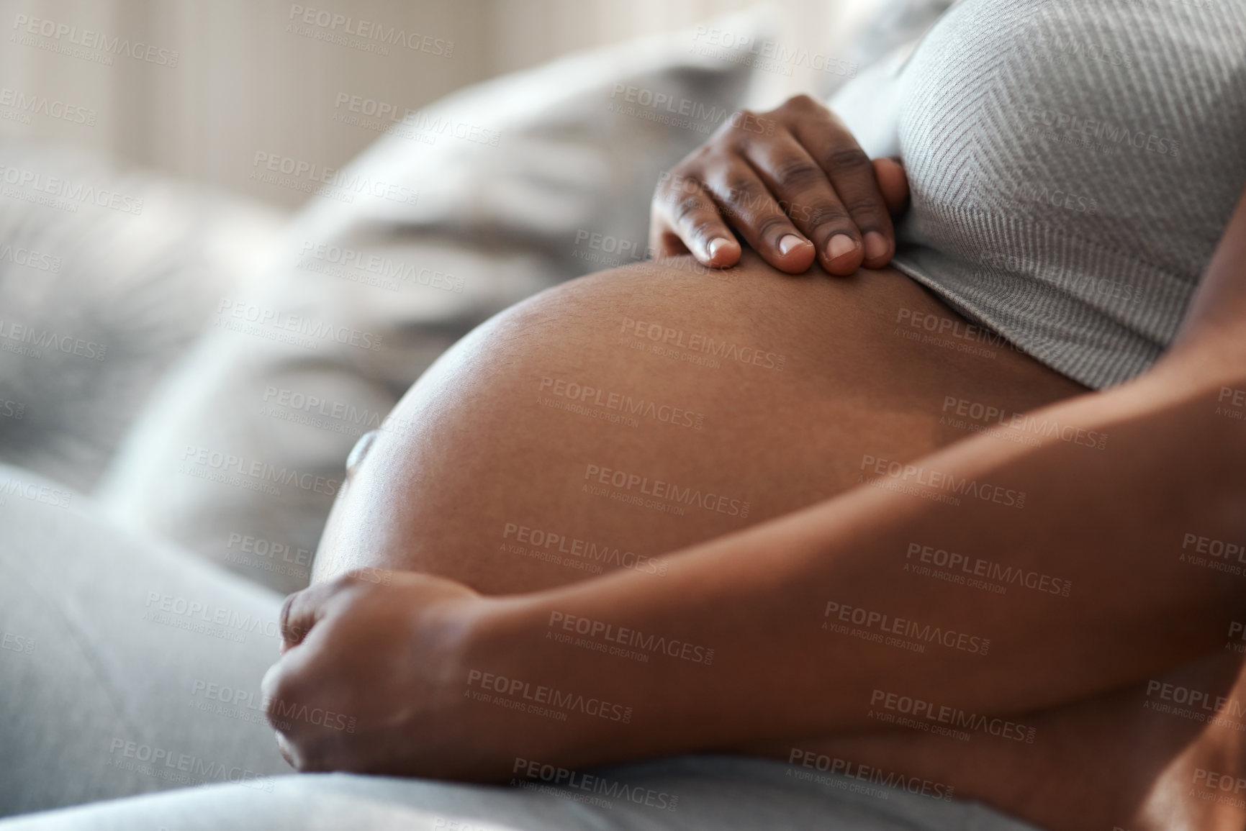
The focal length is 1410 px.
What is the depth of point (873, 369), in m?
0.48
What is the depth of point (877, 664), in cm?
42.8
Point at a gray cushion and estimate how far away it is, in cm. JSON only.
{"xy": [417, 294], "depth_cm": 78.0}
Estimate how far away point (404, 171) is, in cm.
81.8
